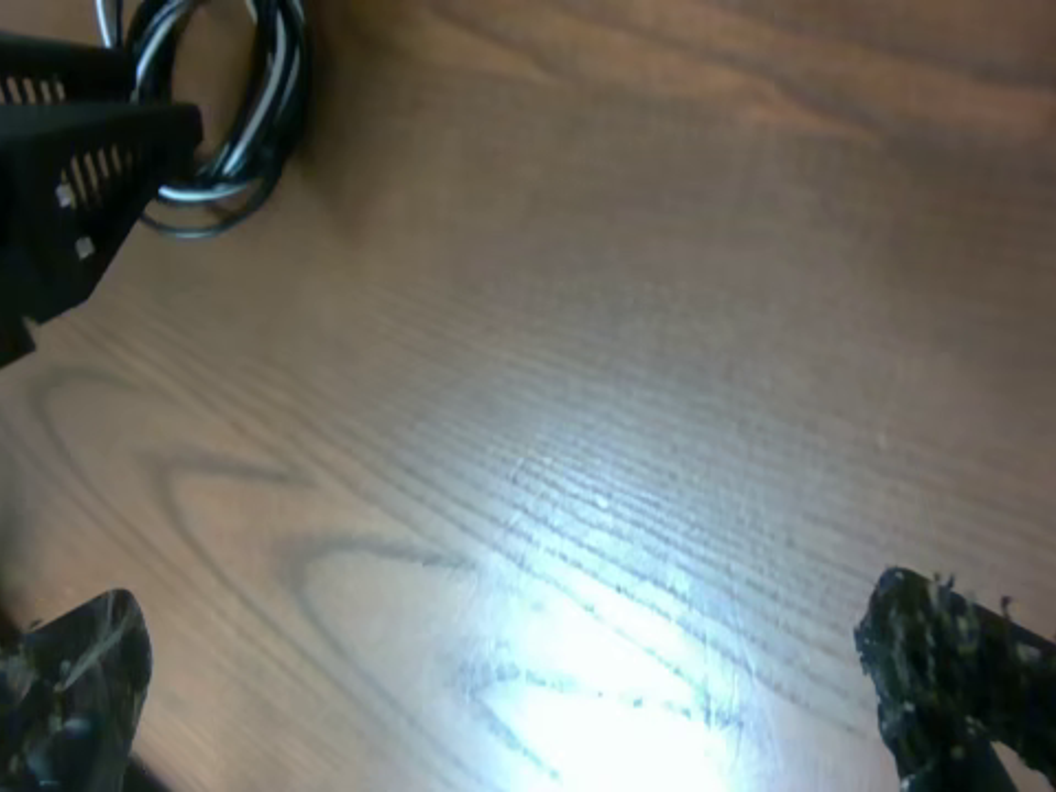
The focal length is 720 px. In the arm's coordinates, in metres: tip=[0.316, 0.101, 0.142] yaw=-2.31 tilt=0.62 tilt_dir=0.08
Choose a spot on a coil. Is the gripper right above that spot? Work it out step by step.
Coil: at (232, 111)
Going straight down, the gripper lands at: (707, 493)
Offset right in the image ≈ -0.209 m
Offset up in the image ≈ 0.156 m
Image right, in the arm's axes = (cos(yaw), sin(yaw)) = (cos(-2.31), sin(-2.31)) = (-0.674, -0.739)
Image up, in the arm's axes = (-sin(yaw), cos(yaw)) = (0.739, -0.674)
Move = offset right × image right + offset up × image up = -0.209 × (-0.674, -0.739) + 0.156 × (0.739, -0.674) = (0.256, 0.049) m
Goal = tip + move = (0.316, 0.101) + (0.256, 0.049) = (0.572, 0.150) m
Length of the move = √(0.256² + 0.049²) = 0.261 m
Lined up (within 0.02 m)? 0.261 ≥ 0.02, so no
